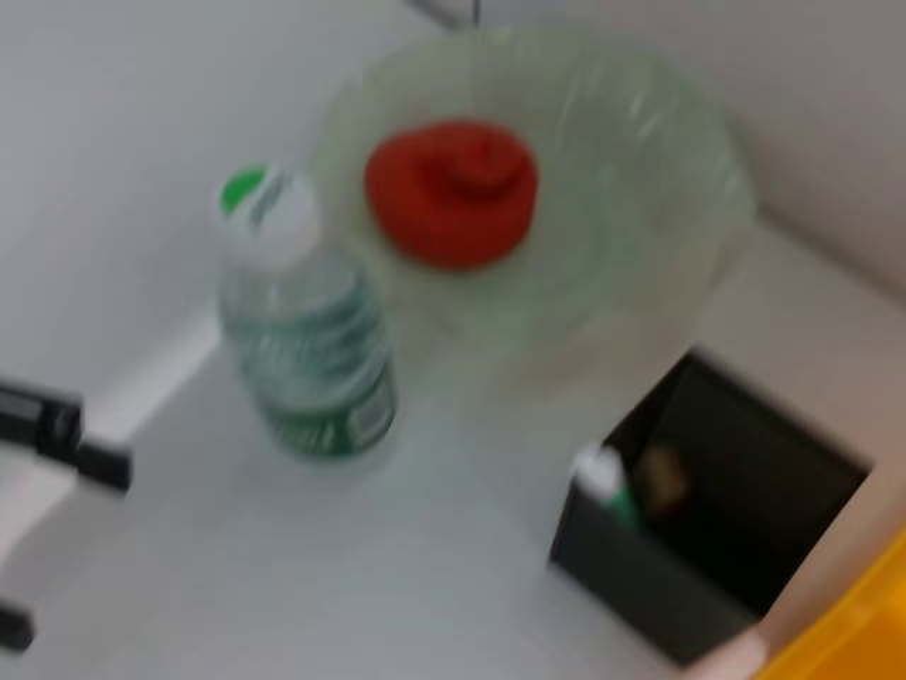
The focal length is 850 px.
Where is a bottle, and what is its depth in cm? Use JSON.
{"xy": [300, 312], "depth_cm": 28.8}
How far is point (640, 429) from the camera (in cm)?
33.3
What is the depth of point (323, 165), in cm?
43.9
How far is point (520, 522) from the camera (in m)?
0.387
